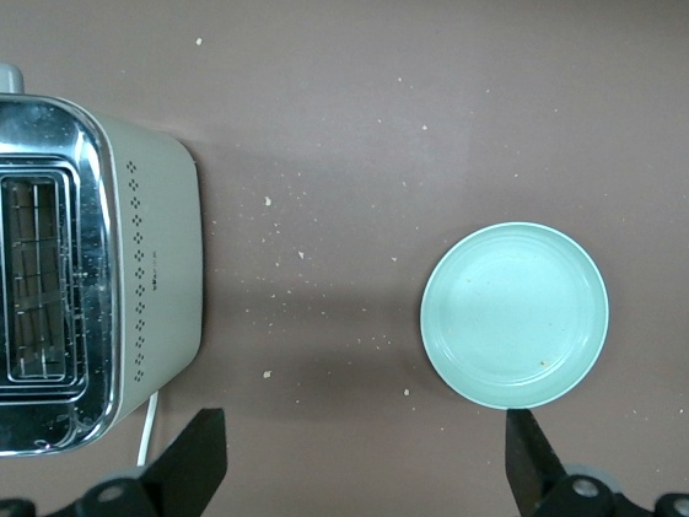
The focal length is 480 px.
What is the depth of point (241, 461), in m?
0.515
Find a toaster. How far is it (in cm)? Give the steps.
Location: (149, 269)
Opposite edges: (101, 116), (101, 436)
Size in the image = 436 - 116 = 320 px
Physical size ~ 22.5 cm
Distance = focal length * physical size / size in the image = 480 * 22.5 / 320 = 33.8 cm
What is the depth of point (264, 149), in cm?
49.4
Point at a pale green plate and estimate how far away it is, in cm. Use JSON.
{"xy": [515, 313], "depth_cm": 51.1}
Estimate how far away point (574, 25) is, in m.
0.499
